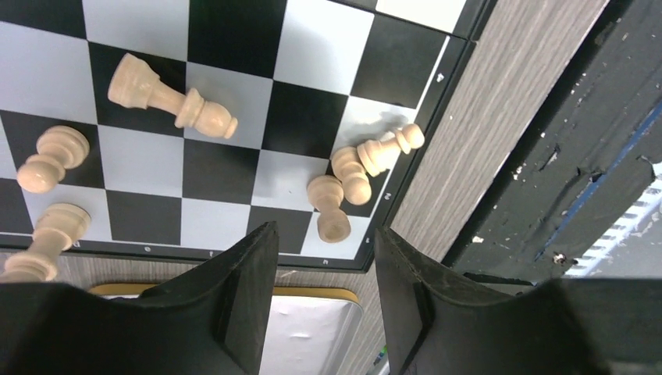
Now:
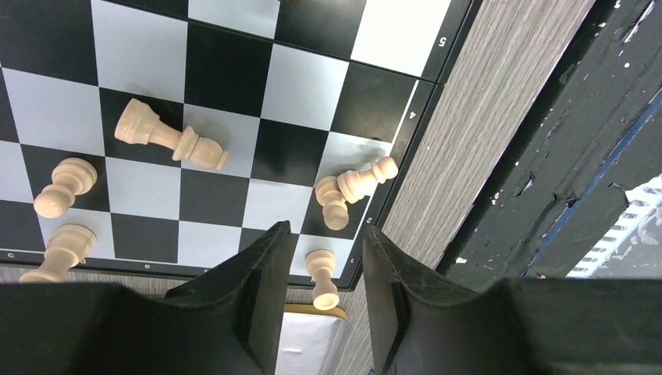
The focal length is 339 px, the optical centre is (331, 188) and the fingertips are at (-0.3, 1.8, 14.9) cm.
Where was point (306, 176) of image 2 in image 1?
[322, 147]
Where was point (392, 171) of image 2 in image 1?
[418, 140]
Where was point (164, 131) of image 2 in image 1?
[165, 93]
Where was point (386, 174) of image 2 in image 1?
[412, 143]
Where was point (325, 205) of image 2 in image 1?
[343, 178]
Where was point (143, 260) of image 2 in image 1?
[143, 242]
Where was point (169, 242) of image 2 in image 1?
[171, 222]
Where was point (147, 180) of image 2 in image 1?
[147, 151]
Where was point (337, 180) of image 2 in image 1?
[357, 150]
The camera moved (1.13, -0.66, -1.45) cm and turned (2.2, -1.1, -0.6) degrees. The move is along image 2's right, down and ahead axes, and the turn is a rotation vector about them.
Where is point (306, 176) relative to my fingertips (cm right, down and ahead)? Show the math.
Same point in image 1: (322, 147)
Lens distortion: small
With the camera's turn undone = (322, 147) rotated by (-2.2, 1.1, 0.6) degrees = (329, 160)
Disparity in x = 329 - 306 = 23 px
Pixels from centre = 329 - 331 = -2 px
Depth = (focal length × move right - pixels from centre × move ahead) / disparity = (339 × 1.13 - (-2) × (-1.45)) / 23 = (383.07 - 2.9) / 23 = 380.17 / 23 = 16.5 cm
Right of the camera = (x - centre x) × depth / focal length = (306 - 331) × 16.5 / 339 = -1.2 cm
Down from the camera = (y - centre y) × depth / focal length = (176 - 188) × 16.5 / 339 = -0.6 cm
From the fingertips = (right, down, depth) - fingertips = (-1.2, -0.6, 16.5) - (-0.3, 1.8, 14.9) = (-0.9, -2.4, 1.6) cm
Between the fingers? no
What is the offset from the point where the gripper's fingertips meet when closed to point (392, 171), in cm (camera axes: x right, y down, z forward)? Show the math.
Same point in image 1: (418, 140)
Lens distortion: small
With the camera's turn undone = (418, 140) rotated by (-2.2, 1.1, 0.6) degrees = (425, 154)
Disparity in x = 425 - 392 = 33 px
Pixels from centre = 425 - 331 = 94 px
Depth = (focal length × move right - pixels from centre × move ahead) / disparity = (339 × 1.13 - 94 × (-1.45)) / 33 = (383.07 - (-136.3)) / 33 = 519.37 / 33 = 15.7 cm
Right of the camera = (x - centre x) × depth / focal length = (392 - 331) × 15.7 / 339 = 2.8 cm
Down from the camera = (y - centre y) × depth / focal length = (171 - 188) × 15.7 / 339 = -0.8 cm
From the fingertips = (right, down, depth) - fingertips = (2.8, -0.8, 15.7) - (-0.3, 1.8, 14.9) = (3.1, -2.6, 0.8) cm
Between the fingers? no
